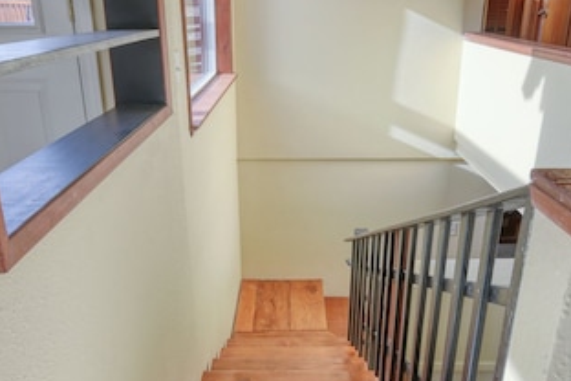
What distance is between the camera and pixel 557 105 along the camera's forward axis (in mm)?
2494

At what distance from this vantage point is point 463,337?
13.5ft

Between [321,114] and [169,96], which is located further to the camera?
[321,114]

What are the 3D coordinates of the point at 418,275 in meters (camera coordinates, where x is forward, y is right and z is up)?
(2.06, 0.54, -0.35)

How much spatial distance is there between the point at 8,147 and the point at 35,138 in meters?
0.14

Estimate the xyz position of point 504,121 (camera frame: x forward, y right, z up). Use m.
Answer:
(3.27, 1.43, 0.45)

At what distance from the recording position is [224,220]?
148 inches

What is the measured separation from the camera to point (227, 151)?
3.92 meters

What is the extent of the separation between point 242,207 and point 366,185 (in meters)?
1.20

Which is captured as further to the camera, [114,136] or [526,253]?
[114,136]

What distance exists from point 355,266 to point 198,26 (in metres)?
2.06

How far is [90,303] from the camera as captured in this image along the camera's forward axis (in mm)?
1241

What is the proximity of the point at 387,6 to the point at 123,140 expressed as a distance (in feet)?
10.9

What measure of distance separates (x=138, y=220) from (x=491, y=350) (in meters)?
3.34

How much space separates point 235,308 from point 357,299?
1421 millimetres

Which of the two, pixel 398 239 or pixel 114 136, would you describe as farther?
pixel 398 239

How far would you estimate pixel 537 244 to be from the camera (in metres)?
0.81

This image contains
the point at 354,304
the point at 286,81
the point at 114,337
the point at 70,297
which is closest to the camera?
the point at 70,297

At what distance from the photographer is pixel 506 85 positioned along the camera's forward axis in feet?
10.6

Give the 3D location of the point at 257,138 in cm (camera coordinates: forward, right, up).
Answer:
(455, -26, 47)

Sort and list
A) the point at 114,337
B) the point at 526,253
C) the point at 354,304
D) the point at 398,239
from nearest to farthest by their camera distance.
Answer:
the point at 526,253
the point at 114,337
the point at 398,239
the point at 354,304

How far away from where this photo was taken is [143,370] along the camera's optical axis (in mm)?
1710

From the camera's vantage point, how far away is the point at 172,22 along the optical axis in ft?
6.42
